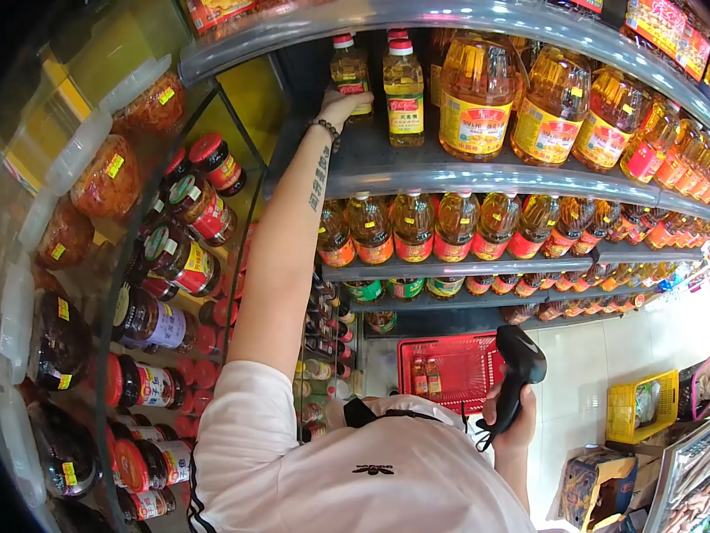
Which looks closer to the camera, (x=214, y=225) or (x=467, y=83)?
(x=467, y=83)

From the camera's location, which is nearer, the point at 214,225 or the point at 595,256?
the point at 214,225

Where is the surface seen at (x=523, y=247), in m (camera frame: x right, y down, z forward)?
(0.478, -0.058, 0.670)

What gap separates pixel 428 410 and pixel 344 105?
0.63 meters

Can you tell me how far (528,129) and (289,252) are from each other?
0.41 m

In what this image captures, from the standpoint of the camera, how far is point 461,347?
126.3 cm

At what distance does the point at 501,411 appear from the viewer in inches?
12.60

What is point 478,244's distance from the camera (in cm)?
70.0

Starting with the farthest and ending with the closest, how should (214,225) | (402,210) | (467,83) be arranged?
(402,210) > (214,225) > (467,83)

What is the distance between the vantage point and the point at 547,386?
1.31m

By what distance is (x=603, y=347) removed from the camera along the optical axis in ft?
4.25

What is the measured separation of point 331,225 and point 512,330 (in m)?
0.47

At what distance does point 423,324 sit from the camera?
1639mm

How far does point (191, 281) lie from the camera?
33.2cm

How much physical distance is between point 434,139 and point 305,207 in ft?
0.91

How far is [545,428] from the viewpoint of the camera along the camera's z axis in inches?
48.30

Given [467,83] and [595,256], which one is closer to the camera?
[467,83]

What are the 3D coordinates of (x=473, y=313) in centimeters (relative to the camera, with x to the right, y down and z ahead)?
(72.4, 28.2, 153.9)

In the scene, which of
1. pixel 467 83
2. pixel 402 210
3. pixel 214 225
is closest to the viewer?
pixel 467 83

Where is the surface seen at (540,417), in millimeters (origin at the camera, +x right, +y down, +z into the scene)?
(1177, 972, 1255)

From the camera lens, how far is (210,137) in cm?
37.2

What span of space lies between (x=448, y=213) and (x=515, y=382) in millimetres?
392

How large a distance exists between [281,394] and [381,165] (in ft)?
1.41
